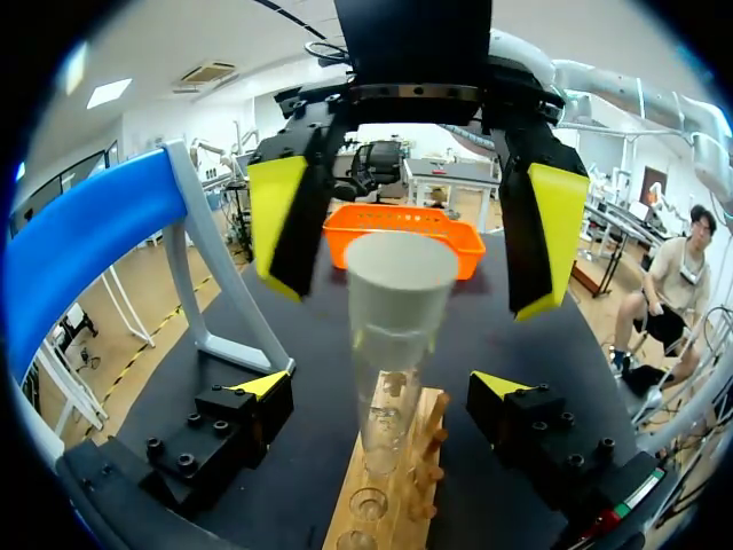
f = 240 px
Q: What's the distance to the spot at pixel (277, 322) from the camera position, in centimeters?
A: Approximately 34 cm
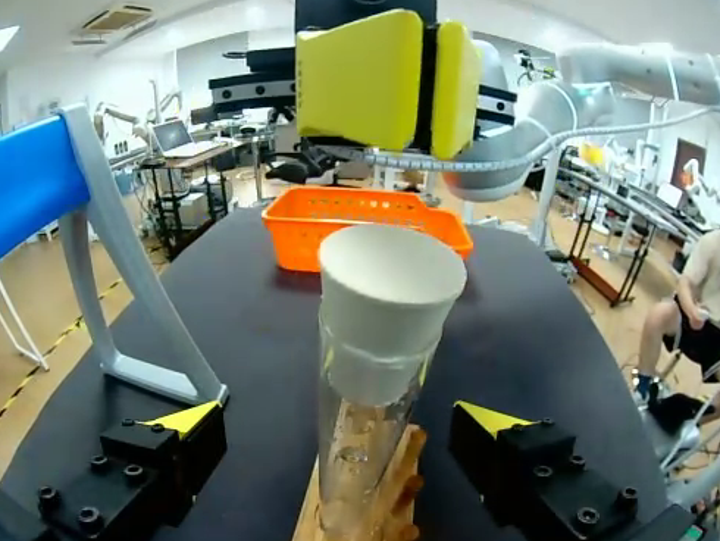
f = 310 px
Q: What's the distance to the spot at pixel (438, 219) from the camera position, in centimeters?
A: Approximately 52 cm
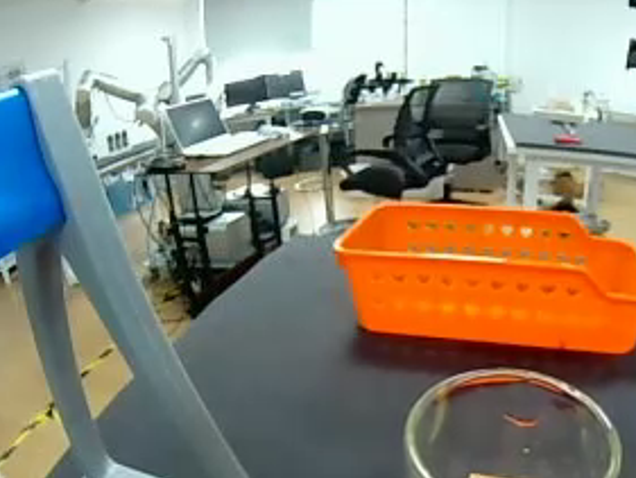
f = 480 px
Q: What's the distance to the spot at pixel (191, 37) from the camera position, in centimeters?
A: Approximately 602 cm
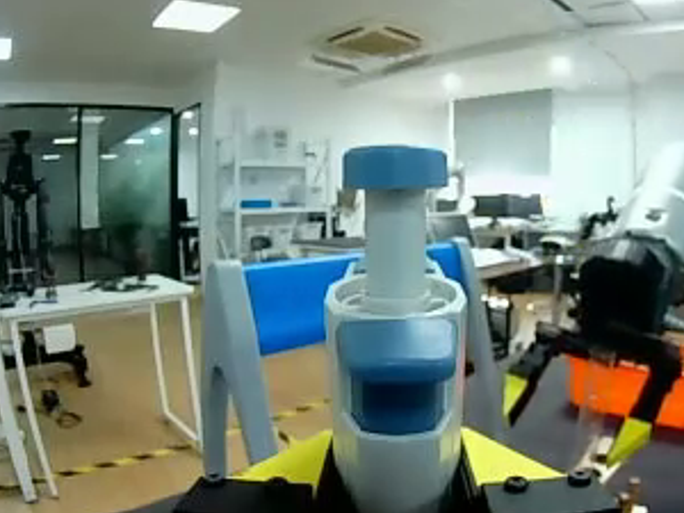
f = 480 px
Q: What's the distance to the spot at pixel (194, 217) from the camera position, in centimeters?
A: Approximately 613 cm
